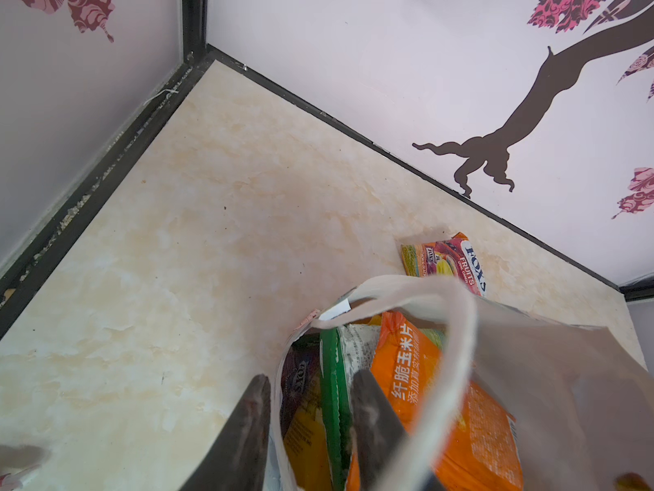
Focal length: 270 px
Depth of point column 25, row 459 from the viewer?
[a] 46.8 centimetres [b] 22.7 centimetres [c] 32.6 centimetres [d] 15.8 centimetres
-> b
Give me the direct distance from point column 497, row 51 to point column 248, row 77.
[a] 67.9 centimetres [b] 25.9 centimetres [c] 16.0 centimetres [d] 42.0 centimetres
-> d
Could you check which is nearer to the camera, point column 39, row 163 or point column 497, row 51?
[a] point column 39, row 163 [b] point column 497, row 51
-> a
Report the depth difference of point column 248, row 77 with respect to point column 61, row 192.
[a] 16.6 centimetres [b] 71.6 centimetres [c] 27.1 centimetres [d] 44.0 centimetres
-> a
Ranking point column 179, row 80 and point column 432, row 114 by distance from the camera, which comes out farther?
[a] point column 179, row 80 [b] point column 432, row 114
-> b
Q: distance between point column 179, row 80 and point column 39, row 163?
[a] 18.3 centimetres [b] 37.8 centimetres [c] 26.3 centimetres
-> c
